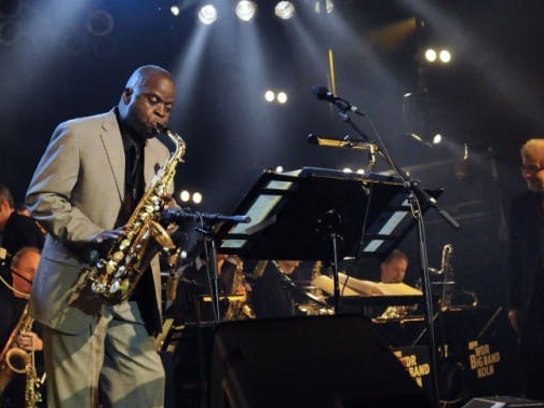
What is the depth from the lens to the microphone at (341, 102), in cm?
500.4
